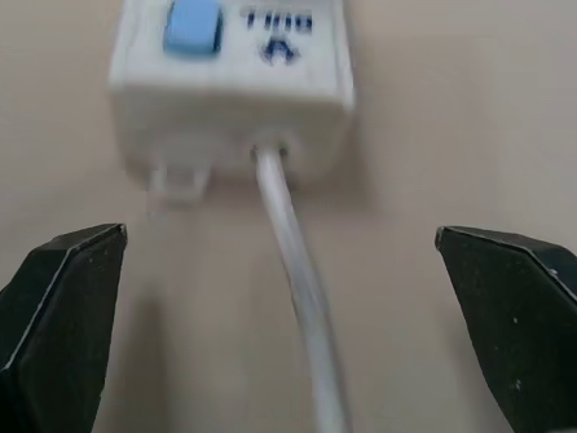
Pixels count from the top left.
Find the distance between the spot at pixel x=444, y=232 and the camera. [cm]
10.6 centimetres.
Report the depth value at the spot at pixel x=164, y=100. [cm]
11.3 centimetres.
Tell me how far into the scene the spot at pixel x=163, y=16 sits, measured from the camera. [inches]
4.7 inches.
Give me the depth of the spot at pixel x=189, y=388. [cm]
11.2 centimetres.
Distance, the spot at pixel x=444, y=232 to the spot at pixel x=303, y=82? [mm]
45 millimetres.
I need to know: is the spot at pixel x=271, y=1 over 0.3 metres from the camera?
Nope.
